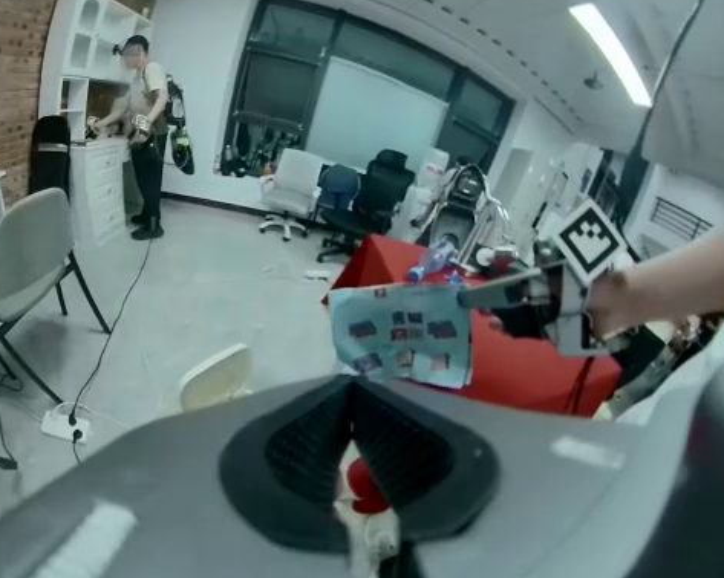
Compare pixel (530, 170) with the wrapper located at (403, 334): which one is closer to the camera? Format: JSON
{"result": "wrapper located at (403, 334)"}
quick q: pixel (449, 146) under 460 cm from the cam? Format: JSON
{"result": true}
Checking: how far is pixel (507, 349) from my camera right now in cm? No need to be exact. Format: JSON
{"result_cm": 43}
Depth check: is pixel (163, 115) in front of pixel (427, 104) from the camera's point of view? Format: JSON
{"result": true}
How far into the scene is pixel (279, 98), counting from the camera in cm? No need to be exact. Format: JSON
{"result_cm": 200}
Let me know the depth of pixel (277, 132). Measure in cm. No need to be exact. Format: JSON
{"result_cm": 219}
